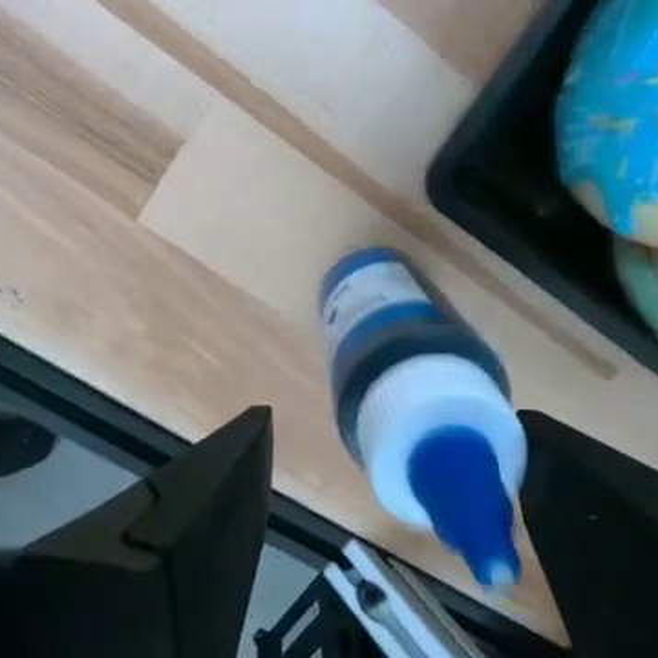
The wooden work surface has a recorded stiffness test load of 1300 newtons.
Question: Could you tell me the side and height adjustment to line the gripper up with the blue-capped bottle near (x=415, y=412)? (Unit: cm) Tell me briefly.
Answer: 0 cm to the right and 1 cm up, then it's aligned.

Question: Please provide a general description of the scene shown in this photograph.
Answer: A bottle with a white collar and a blue pointed tip lies on a surface of light wooden planks, between the dark fingers of a gripper. A black tray at the right edge holds a rounded, bright blue item with small marks of other colours. A dark edge runs along the lower left side of the wooden surface.

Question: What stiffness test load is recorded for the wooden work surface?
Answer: The recorded stiffness test load of the wooden work surface is 1300 newtons.

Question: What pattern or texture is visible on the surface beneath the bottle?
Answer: Wood grain in joined planks

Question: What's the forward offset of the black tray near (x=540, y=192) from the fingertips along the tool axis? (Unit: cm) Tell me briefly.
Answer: Something like 8 cm.

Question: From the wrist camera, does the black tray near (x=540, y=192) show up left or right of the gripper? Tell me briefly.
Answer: Right!

